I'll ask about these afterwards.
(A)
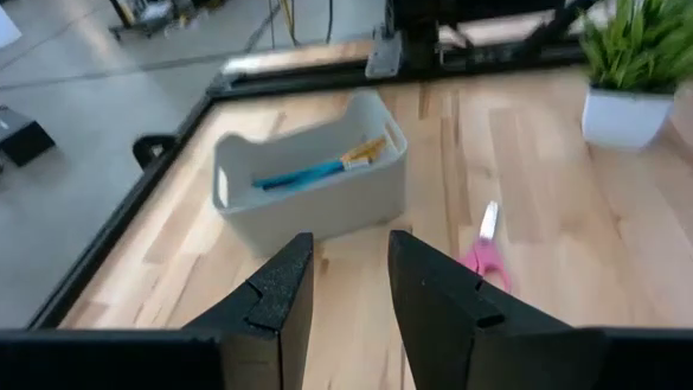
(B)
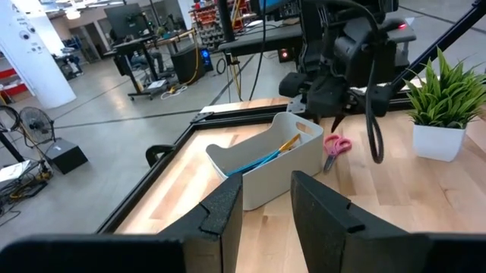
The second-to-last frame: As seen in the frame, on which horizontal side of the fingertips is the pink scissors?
right
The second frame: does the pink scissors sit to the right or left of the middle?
right
